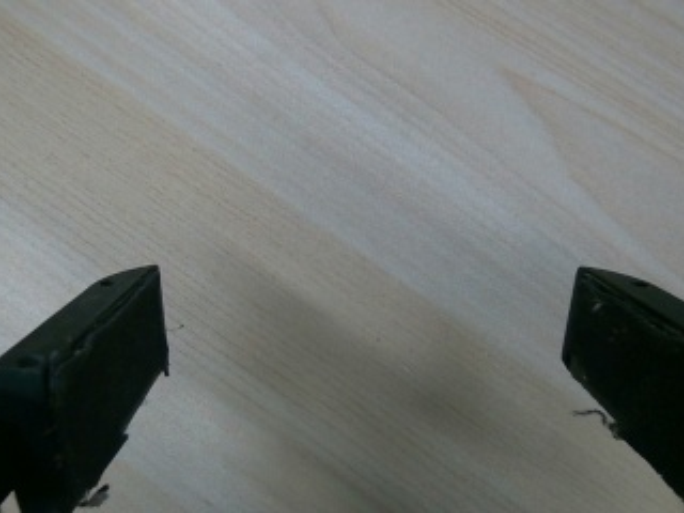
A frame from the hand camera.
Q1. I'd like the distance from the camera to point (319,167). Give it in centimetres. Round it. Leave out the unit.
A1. 13

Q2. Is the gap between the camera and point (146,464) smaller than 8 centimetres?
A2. no

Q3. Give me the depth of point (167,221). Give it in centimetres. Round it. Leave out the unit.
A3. 13

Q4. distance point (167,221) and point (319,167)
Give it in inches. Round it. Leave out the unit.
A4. 2

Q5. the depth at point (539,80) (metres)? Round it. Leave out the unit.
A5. 0.14

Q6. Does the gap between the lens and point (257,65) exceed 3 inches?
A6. yes

